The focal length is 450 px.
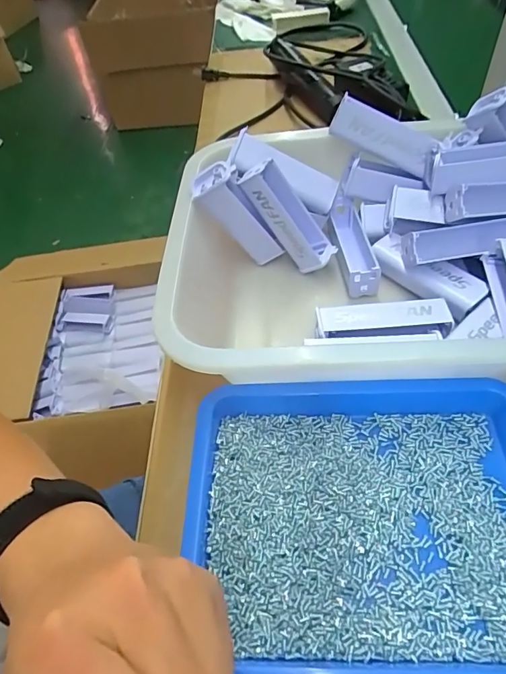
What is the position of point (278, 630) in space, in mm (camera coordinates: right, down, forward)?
(14, 157, 242)

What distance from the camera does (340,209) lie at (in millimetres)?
438

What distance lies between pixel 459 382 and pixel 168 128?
195.9 cm

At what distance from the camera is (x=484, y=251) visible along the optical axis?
350 millimetres

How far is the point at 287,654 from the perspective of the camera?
0.235 metres

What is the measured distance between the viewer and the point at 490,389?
301 millimetres

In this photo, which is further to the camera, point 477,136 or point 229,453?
point 477,136

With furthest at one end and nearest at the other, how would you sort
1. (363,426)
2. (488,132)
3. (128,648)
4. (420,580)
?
(488,132) → (363,426) → (420,580) → (128,648)

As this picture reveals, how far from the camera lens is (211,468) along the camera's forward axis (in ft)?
0.979

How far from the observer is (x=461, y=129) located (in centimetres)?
38.1

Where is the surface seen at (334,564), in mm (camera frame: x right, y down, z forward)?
(47, 133, 264)

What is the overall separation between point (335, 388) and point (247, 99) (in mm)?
527

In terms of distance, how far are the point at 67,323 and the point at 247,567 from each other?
2.525 feet

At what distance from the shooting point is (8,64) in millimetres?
2135

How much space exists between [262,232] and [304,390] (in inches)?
6.16

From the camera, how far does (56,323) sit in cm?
92.1

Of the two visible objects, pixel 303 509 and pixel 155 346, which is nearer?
pixel 303 509

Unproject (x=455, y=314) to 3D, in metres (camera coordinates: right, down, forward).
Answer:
(0.157, -0.017, 0.351)

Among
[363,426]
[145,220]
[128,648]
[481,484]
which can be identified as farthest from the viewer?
[145,220]

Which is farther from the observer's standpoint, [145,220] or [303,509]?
[145,220]

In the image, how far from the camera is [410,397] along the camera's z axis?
0.312 meters

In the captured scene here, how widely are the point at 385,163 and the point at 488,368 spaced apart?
209 mm

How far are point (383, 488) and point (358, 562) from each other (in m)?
0.047
